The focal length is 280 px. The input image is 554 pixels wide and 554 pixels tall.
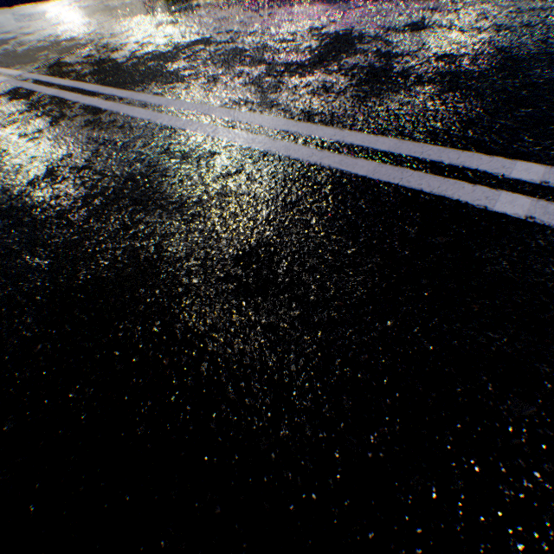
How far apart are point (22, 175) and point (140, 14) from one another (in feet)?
21.8

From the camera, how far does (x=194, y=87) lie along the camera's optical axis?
2689 mm

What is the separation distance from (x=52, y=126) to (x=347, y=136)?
2.88m

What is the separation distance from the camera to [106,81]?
11.0ft

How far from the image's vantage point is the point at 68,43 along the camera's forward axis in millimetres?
5488

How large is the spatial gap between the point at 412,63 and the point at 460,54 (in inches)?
13.6

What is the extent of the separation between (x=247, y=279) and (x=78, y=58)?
5.74 meters

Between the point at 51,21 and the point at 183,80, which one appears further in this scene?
the point at 51,21

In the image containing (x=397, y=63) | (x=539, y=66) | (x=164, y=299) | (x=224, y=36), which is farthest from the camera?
(x=224, y=36)

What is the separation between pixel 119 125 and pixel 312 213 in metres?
2.15

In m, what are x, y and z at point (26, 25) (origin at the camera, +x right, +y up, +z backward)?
(-8.21, 8.23, -9.07)

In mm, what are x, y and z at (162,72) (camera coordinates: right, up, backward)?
(-1322, 2360, -3193)

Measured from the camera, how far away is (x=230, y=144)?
1.88 meters

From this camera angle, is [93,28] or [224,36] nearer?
[224,36]

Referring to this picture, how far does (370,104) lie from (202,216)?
1413 millimetres

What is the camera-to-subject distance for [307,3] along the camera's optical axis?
13.3ft

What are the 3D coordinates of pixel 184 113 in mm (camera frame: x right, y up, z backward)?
(-779, 1378, -2340)

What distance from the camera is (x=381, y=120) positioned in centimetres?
174

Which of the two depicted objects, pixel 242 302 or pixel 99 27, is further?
pixel 99 27

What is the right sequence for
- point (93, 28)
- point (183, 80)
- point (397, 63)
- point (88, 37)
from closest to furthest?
point (397, 63) → point (183, 80) → point (88, 37) → point (93, 28)

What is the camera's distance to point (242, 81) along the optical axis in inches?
101

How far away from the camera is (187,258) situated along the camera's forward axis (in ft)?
4.24

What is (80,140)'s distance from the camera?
2371mm
